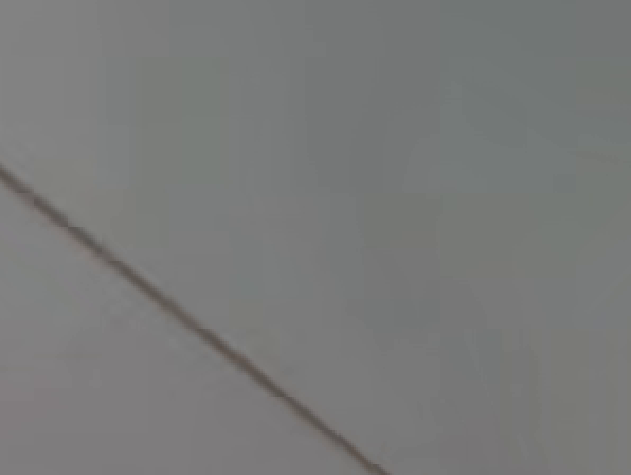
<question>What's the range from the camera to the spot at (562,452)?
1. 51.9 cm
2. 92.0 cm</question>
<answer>1.</answer>
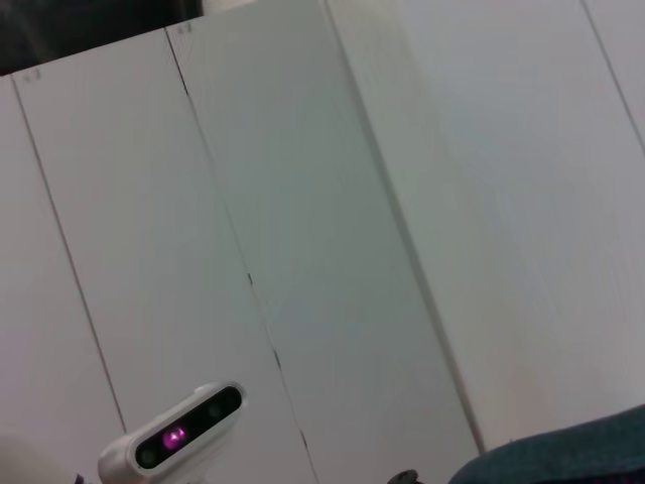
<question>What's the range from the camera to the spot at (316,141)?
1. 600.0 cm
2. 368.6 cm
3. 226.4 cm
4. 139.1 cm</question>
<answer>4.</answer>
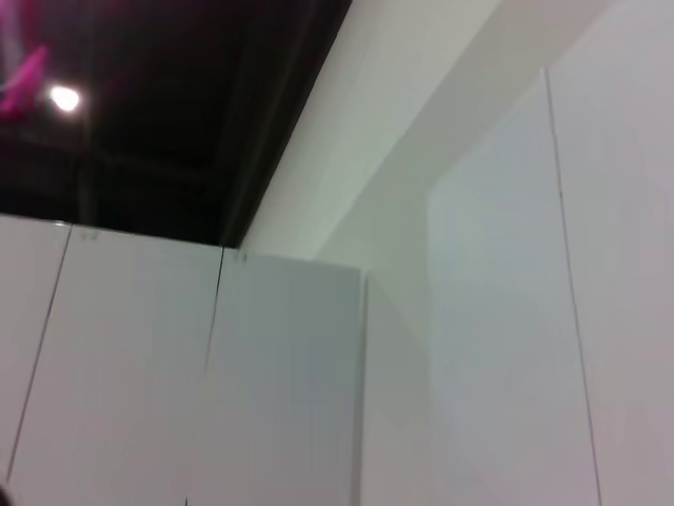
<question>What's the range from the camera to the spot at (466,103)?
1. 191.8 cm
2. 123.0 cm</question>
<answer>2.</answer>
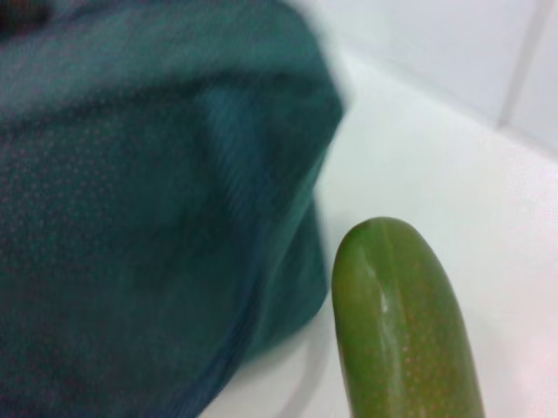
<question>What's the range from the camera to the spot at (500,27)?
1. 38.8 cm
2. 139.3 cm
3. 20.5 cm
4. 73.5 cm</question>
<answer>1.</answer>
